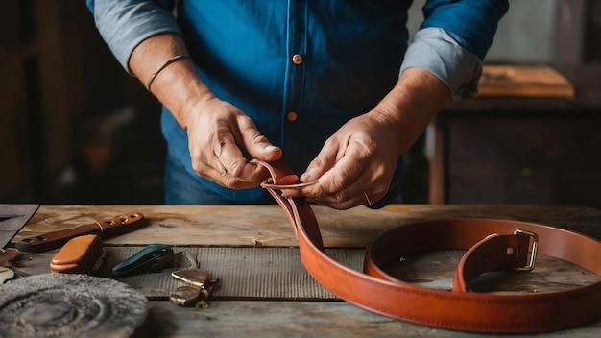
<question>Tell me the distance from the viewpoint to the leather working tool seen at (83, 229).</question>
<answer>1.71 m.</answer>
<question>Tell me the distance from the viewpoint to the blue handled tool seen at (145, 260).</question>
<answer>1.58 m.</answer>
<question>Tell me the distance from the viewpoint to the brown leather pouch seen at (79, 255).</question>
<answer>1.56 m.</answer>
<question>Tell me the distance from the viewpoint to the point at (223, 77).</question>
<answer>1.95 m.</answer>
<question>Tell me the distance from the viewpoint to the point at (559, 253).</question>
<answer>1.68 m.</answer>
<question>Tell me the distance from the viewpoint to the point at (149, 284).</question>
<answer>1.55 m.</answer>
